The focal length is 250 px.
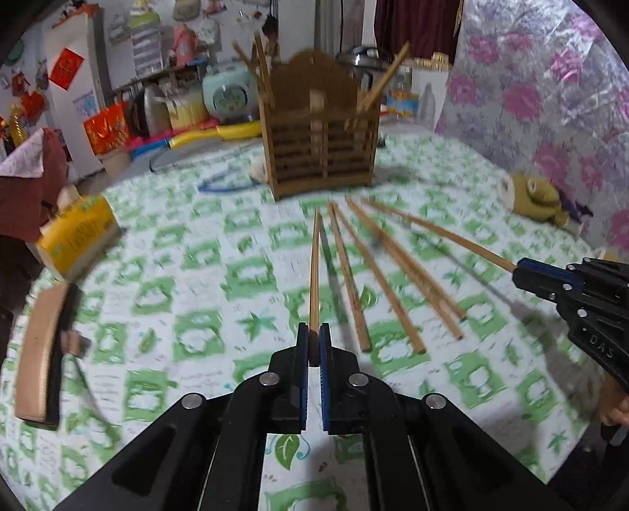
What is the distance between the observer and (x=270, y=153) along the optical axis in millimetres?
275

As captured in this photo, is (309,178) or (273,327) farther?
(309,178)

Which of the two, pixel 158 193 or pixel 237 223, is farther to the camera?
pixel 158 193

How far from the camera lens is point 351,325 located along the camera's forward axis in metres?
0.181

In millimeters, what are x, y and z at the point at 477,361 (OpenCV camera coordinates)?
(126, 80, 149)

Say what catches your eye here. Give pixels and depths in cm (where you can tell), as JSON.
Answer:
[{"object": "flowered wall covering", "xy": [555, 94]}, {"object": "yellow tissue box", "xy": [76, 236]}, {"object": "wooden utensil holder", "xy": [319, 149], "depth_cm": 29.0}, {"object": "wooden chopstick", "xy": [315, 272]}, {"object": "stuffed toy", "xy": [535, 199]}]

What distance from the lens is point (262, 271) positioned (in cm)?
22.1

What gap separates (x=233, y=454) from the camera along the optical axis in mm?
45

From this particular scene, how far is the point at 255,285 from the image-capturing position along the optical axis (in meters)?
0.209

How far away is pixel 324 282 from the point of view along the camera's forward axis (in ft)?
0.698

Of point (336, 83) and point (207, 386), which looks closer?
point (207, 386)

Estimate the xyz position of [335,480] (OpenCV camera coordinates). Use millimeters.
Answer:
(12, 125, 96)

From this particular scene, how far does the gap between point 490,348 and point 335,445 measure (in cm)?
14.3

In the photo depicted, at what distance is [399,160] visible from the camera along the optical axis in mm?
431

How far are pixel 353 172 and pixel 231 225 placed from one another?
0.581 ft

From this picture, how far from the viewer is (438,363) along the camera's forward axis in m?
0.152

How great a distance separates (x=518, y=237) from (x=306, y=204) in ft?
0.998

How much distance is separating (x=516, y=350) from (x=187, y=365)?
0.872ft
